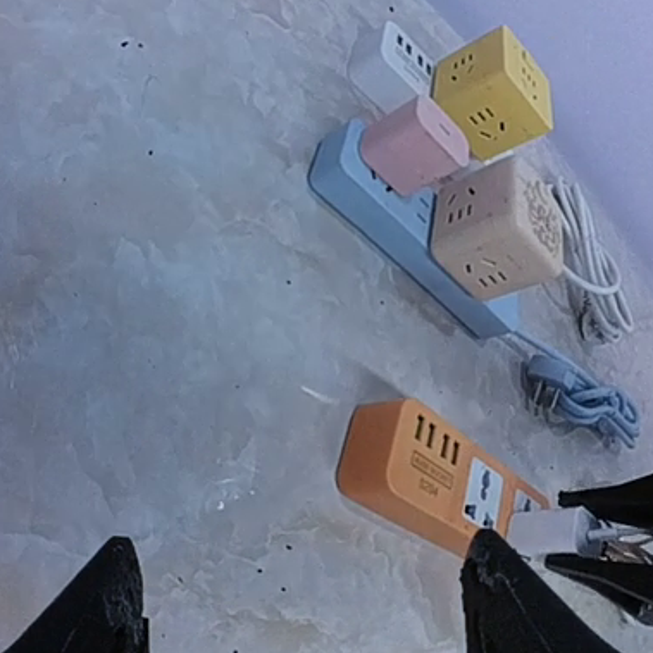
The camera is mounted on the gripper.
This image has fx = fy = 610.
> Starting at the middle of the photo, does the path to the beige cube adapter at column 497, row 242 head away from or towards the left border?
away from
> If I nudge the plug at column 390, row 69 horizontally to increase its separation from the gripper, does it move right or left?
right
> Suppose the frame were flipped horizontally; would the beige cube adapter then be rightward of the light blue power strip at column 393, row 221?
no
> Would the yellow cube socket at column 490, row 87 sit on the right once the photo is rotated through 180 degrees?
no
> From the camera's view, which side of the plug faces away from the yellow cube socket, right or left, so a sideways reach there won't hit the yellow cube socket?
left
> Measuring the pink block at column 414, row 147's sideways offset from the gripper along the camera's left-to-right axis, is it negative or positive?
positive
